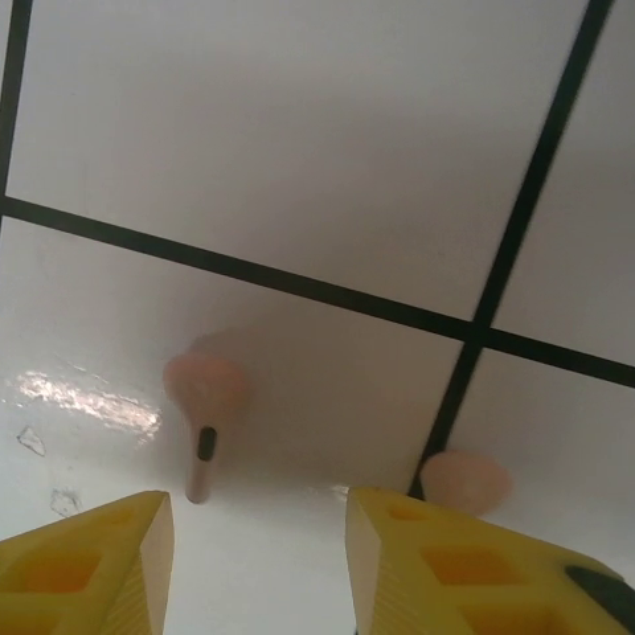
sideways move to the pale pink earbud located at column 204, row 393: 1 cm to the left
